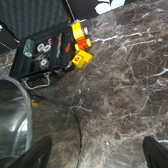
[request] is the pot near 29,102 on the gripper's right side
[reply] no
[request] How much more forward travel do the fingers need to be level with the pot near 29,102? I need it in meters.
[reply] 0.05
